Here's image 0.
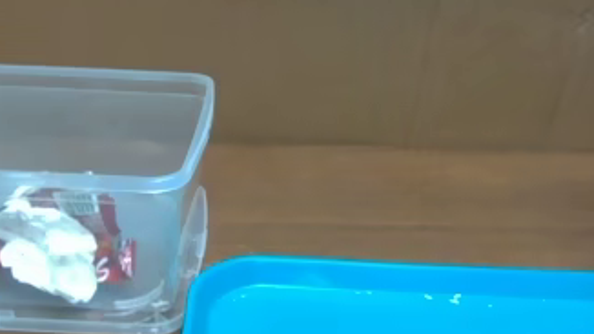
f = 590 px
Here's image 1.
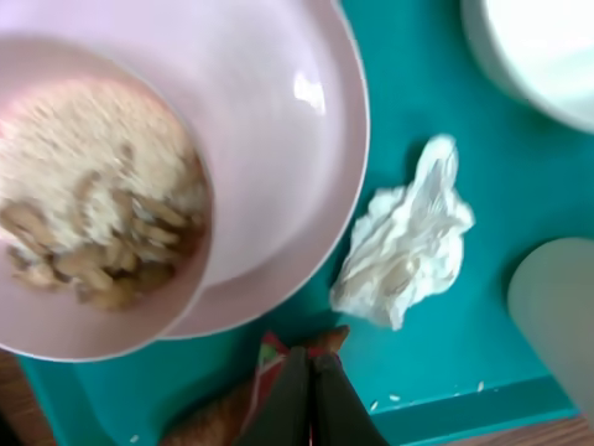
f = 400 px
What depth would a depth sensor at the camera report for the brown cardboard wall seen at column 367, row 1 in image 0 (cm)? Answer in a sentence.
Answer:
It's about 58.2 cm away.
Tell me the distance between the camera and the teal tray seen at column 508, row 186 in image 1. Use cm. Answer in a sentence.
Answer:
It's about 19.3 cm away.
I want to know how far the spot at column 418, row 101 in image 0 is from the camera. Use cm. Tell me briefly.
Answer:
Somewhere near 63.0 cm.
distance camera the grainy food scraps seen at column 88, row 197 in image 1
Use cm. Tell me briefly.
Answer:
Approximately 16.2 cm.
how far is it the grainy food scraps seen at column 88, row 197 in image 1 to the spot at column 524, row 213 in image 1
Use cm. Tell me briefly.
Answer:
Roughly 20.0 cm in a straight line.
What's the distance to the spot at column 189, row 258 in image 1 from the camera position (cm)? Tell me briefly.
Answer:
About 18.0 cm from the camera.
